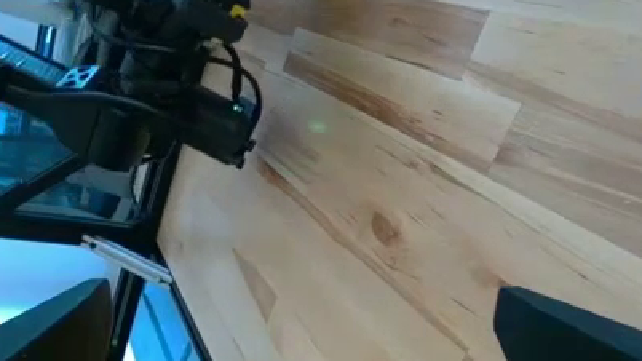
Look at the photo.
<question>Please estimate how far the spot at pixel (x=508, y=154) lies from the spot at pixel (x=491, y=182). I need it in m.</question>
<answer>Around 0.019 m.</answer>
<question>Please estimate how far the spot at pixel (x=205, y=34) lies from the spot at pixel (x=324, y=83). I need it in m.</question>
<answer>Around 0.117 m.</answer>
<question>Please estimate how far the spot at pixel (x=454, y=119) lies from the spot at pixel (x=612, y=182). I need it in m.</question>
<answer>Around 0.106 m.</answer>
